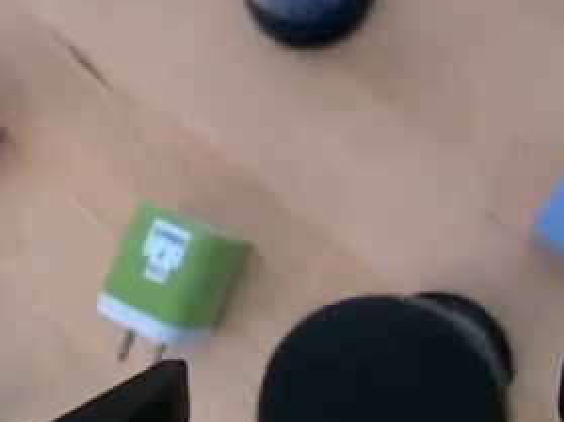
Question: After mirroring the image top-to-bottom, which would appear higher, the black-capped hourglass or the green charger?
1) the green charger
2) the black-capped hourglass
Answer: 2

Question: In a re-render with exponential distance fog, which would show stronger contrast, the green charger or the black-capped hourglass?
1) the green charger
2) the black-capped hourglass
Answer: 2

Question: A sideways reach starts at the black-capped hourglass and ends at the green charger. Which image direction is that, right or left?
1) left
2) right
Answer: 1

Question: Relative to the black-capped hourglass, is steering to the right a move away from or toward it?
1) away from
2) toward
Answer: 2

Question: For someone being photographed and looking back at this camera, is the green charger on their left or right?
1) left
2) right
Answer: 2

